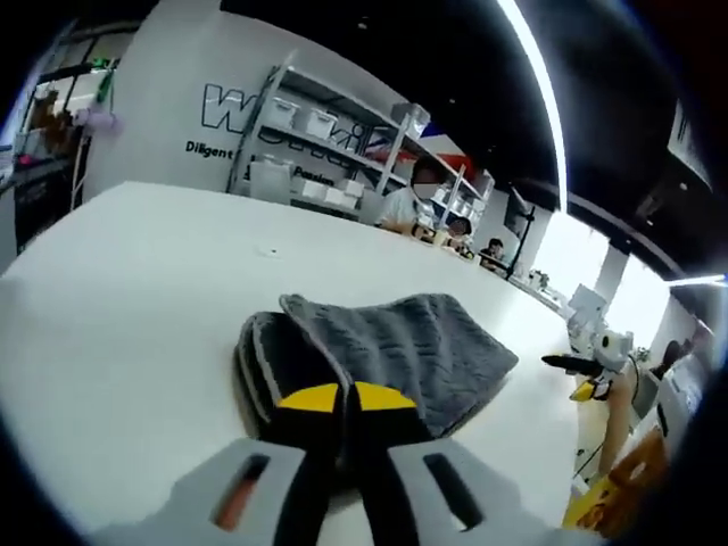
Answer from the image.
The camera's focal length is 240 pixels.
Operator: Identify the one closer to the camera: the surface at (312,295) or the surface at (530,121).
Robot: It looks like the surface at (312,295) is nearer.
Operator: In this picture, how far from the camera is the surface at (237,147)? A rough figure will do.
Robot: 7 ft, roughly.
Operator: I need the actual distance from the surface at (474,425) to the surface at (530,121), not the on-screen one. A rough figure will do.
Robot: About 13 ft.
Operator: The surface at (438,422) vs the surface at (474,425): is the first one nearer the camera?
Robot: Yes
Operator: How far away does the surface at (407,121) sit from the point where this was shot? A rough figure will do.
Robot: 7 ft or so.
